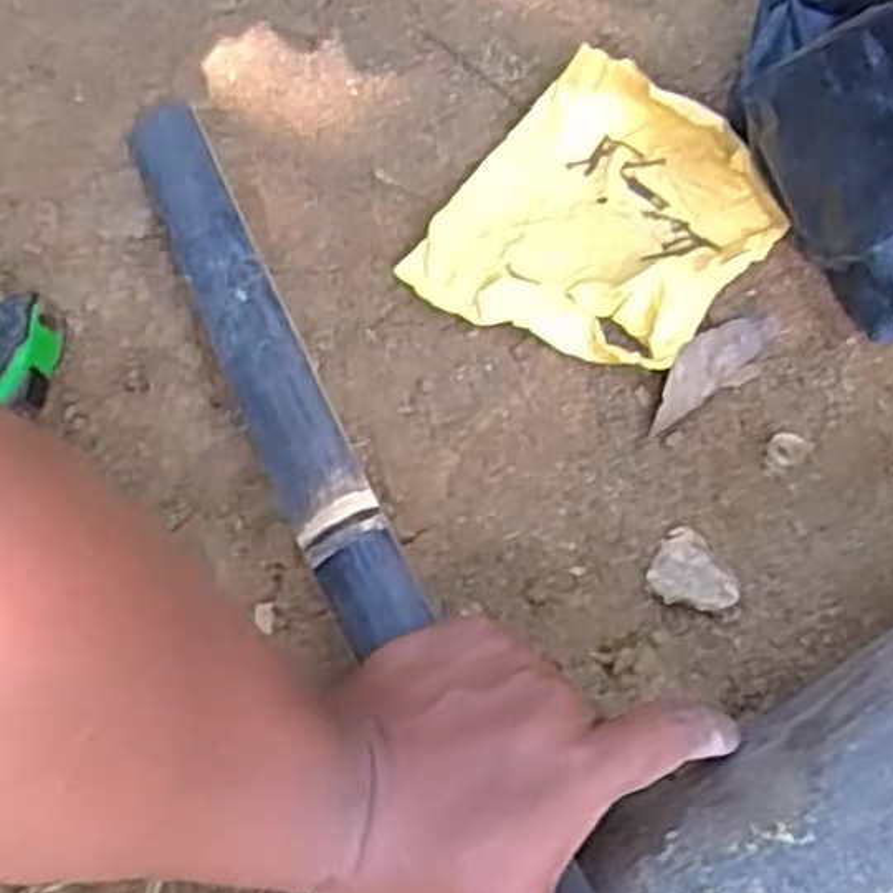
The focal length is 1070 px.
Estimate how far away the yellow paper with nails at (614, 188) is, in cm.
55.1
